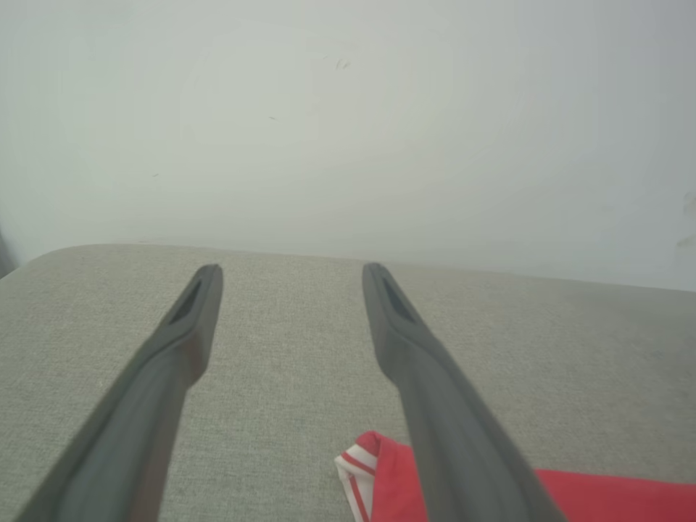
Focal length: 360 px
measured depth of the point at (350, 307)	38.2 centimeters
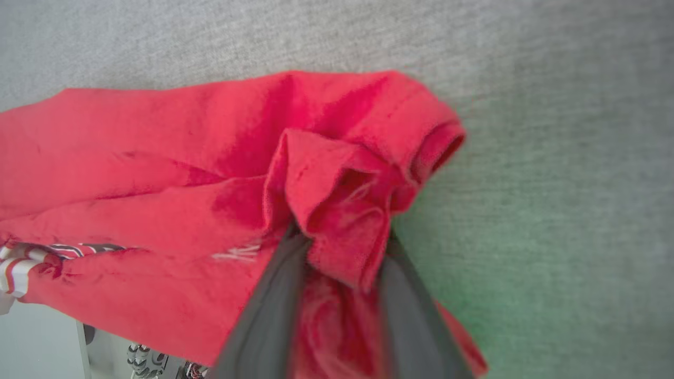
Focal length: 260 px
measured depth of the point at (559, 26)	5.8 centimeters
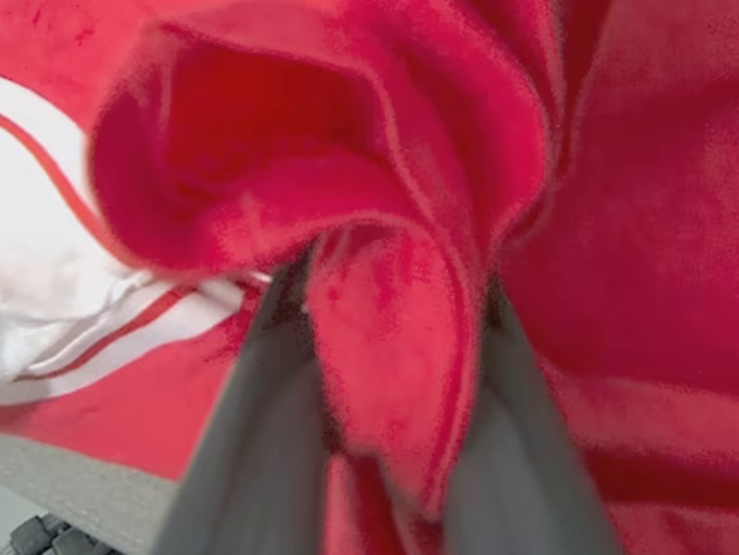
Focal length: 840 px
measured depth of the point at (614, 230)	15.6 centimeters
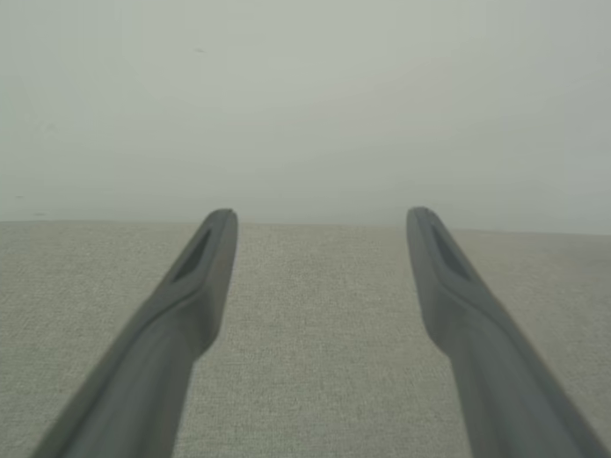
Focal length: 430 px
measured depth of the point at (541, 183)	68.9 centimeters
